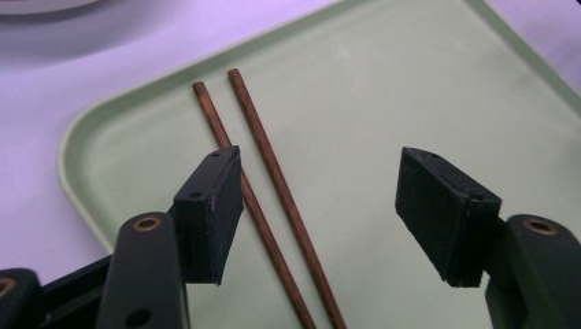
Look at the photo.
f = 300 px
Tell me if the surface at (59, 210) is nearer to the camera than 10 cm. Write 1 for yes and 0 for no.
0

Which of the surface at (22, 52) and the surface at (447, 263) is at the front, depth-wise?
The surface at (447, 263).

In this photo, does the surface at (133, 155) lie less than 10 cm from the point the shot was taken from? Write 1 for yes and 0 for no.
0

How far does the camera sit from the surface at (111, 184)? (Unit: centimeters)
13.8 cm.

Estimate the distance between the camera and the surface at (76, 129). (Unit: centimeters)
13.3 cm.

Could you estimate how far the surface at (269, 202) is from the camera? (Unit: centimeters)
15.9 cm.

